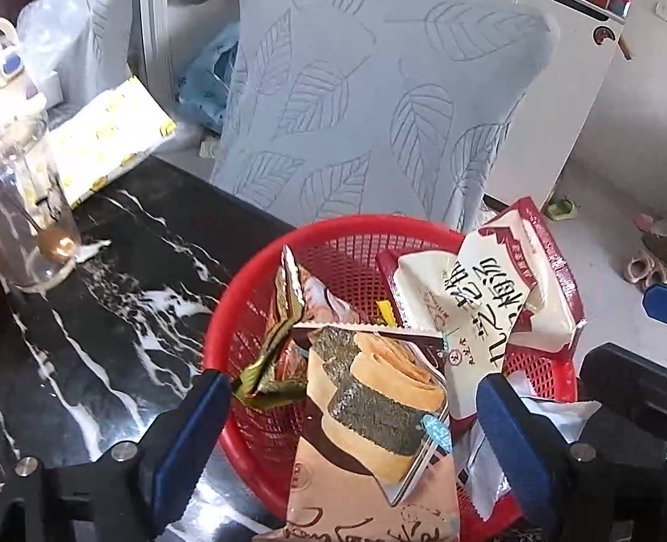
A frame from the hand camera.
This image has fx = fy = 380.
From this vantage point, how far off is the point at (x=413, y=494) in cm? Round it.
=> 10 centimetres
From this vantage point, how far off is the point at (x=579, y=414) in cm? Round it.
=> 12 centimetres
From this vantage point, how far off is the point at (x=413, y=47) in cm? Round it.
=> 40 centimetres
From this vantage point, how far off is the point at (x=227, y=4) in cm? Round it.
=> 154 centimetres
